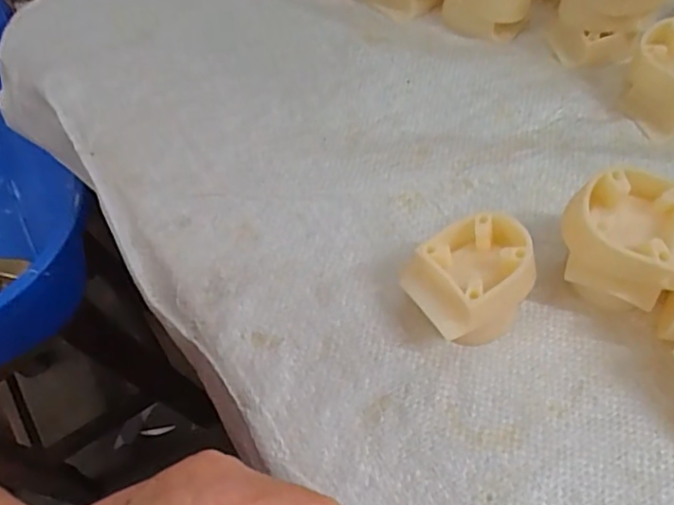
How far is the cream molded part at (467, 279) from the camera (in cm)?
28.1
